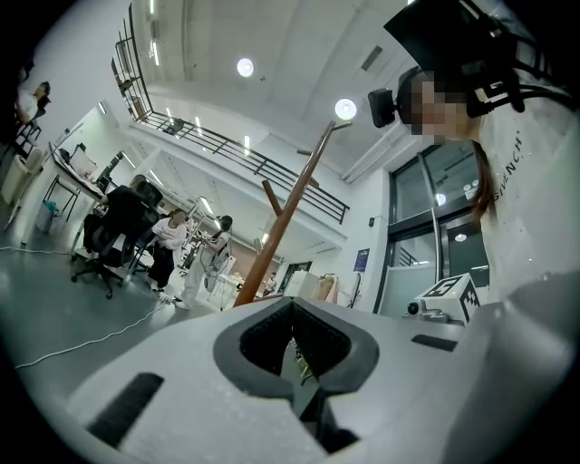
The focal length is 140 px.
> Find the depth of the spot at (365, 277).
204.2 centimetres
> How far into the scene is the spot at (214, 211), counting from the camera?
515.0 centimetres
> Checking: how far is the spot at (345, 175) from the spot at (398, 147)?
172.2 centimetres
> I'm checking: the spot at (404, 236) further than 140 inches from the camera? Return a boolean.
False
